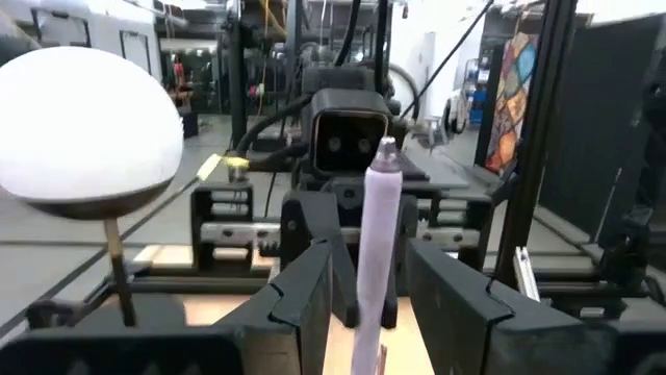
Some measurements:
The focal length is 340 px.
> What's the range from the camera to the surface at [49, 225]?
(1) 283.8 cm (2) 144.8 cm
(1) 283.8 cm
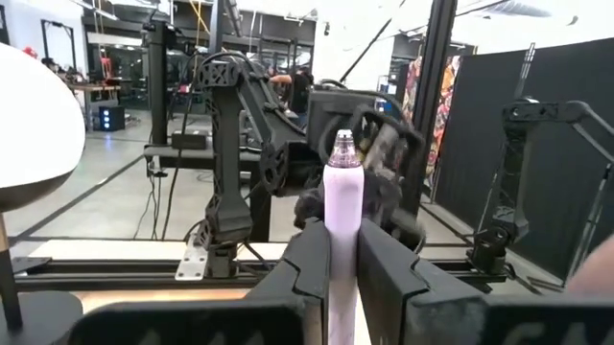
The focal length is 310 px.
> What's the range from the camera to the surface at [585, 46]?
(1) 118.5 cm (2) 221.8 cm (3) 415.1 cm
(2) 221.8 cm
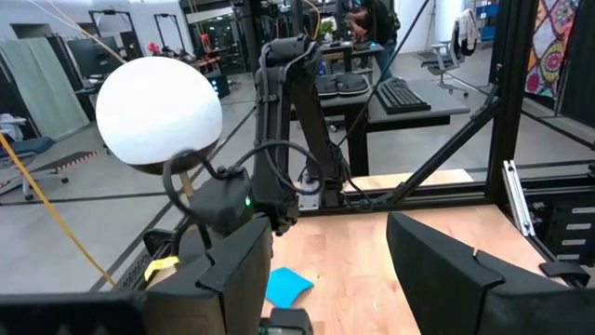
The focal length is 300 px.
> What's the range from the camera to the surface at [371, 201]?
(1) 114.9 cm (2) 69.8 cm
(2) 69.8 cm
